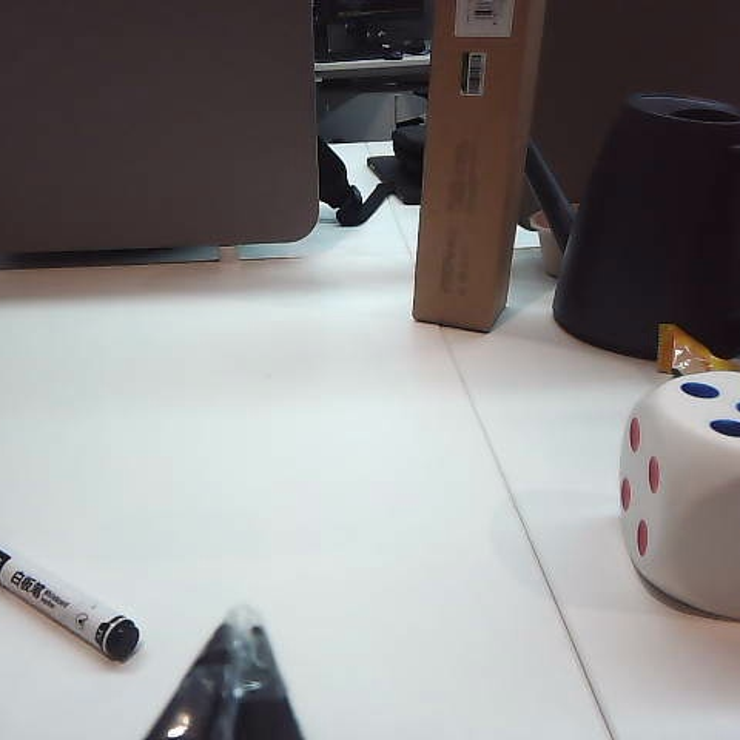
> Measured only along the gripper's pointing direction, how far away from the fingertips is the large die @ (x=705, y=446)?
Roughly 6.2 in ahead of the tips.
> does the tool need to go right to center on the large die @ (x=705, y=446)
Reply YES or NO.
YES
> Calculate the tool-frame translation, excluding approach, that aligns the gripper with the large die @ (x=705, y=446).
Shift 6.3 in to the right and 3.4 in down.
